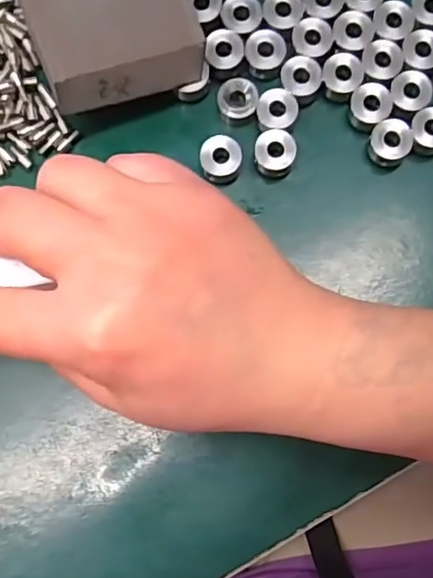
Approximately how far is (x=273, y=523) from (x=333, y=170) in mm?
174

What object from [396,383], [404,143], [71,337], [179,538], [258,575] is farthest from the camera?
[258,575]

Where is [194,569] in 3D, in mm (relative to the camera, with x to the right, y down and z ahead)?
(-10, 128, 244)

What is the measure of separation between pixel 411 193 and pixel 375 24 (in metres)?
0.08

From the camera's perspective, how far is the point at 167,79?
10.87 inches

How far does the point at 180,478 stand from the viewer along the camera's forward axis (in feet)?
0.83

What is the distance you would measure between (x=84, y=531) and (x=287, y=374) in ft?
0.45

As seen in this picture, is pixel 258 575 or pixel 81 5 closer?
pixel 81 5

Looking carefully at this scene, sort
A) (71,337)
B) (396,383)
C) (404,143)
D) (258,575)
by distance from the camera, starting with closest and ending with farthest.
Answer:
(71,337) < (396,383) < (404,143) < (258,575)

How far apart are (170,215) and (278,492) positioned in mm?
145

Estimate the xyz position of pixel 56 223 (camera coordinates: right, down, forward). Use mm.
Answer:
(-46, -18, 169)

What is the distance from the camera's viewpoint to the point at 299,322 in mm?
185

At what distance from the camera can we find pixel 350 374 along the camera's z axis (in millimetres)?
186

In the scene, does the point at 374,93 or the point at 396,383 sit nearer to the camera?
the point at 396,383

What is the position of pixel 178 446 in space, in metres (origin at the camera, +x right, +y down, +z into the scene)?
(-0.018, 0.074, 0.257)

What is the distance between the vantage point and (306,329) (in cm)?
18.6

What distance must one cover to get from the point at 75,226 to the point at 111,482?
0.454ft

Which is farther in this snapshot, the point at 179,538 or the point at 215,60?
the point at 215,60

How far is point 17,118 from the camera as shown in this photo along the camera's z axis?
0.29 m

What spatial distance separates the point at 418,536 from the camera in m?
0.43

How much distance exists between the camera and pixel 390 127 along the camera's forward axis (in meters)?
0.28

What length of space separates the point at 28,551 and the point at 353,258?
0.21 meters

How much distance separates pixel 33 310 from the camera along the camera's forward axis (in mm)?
168
